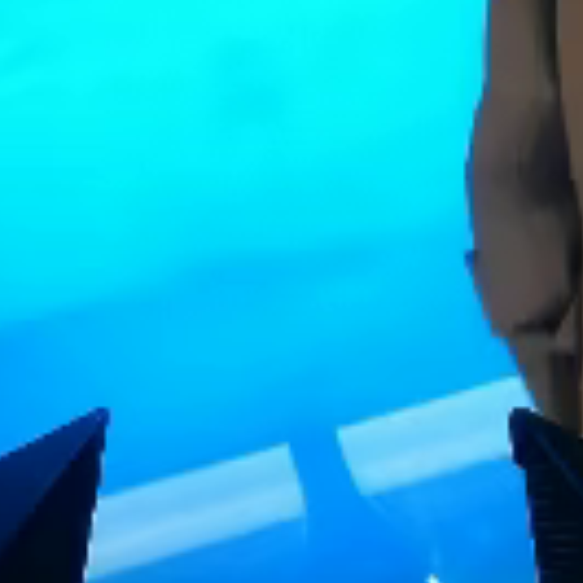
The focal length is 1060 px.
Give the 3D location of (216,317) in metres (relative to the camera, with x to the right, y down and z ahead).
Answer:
(-0.022, 0.008, 0.311)

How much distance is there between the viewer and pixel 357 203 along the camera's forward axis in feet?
1.00

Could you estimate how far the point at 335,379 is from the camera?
317 millimetres

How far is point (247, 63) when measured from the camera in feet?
0.97

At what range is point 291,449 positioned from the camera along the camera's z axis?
1.060 ft

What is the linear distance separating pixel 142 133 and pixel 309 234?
0.06 metres

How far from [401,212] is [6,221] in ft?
0.37

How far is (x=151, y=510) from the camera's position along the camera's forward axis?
1.076 feet

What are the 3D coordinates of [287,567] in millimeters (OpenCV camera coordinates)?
(-1, 88, 336)

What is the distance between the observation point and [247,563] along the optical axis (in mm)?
335

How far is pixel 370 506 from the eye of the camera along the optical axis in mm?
330

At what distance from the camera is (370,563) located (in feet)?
1.10

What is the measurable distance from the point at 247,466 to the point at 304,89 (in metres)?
0.12

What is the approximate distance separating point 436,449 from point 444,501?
19 millimetres

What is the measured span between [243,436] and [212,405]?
14 mm

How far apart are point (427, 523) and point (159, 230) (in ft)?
0.41

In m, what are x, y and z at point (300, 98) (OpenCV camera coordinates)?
(0.002, -0.055, 0.297)

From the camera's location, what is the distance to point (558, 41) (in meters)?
0.28
